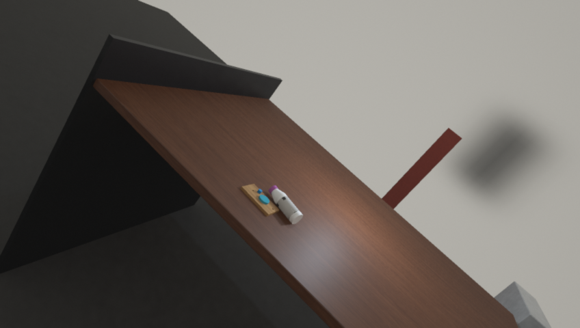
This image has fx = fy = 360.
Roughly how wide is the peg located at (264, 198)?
Around 3.5 cm.
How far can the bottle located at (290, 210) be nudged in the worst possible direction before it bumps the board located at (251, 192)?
Around 1.0 cm.
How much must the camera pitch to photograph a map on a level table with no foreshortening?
Around 71°.
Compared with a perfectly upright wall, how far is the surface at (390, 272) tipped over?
Around 90°.
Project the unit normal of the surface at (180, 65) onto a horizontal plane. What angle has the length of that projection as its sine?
Around 90°.
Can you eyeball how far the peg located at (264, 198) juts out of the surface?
Around 0.7 cm.
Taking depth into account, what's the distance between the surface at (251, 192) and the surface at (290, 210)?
Around 13.0 cm.
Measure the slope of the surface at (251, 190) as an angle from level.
Around 1°.
